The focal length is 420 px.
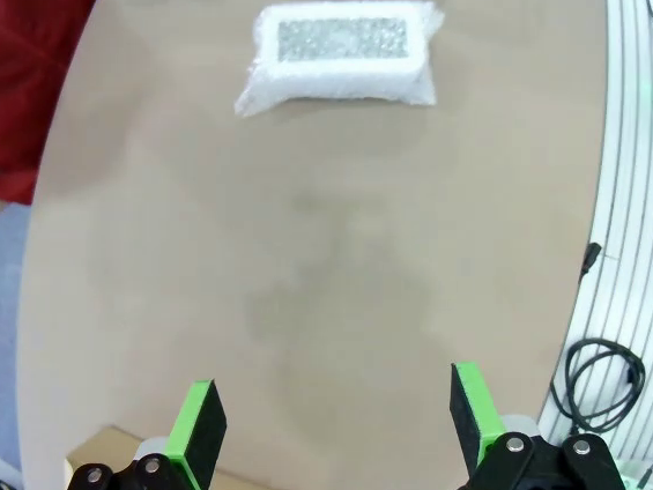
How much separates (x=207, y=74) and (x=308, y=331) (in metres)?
0.272

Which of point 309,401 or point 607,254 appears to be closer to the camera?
point 309,401

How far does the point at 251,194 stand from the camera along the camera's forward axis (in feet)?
1.268

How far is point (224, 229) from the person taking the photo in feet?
1.275

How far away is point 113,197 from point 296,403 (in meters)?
0.281

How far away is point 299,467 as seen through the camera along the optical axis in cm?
38.4

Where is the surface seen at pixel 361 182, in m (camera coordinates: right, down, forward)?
(0.031, -0.057, 0.378)

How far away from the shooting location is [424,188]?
374 millimetres

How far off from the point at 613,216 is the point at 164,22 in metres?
0.611

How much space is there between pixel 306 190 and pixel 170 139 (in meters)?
0.149

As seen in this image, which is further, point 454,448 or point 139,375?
point 139,375

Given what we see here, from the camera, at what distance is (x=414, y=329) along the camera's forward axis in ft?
1.230

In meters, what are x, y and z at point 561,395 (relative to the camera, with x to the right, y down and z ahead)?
(0.317, 0.200, 0.480)

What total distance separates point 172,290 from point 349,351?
0.596 feet

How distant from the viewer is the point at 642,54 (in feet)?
1.559

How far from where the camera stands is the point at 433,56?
372mm

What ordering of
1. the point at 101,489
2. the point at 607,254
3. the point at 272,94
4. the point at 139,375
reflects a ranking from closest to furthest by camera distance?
the point at 101,489 < the point at 272,94 < the point at 139,375 < the point at 607,254

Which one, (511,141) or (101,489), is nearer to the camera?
(101,489)

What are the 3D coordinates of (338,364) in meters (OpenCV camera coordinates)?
(0.011, 0.111, 0.381)

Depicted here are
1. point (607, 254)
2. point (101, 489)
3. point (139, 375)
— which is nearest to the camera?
point (101, 489)

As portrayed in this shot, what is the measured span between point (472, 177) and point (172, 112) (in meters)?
0.299

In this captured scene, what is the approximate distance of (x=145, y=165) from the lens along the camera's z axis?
39.5cm

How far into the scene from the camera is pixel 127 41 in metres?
0.398
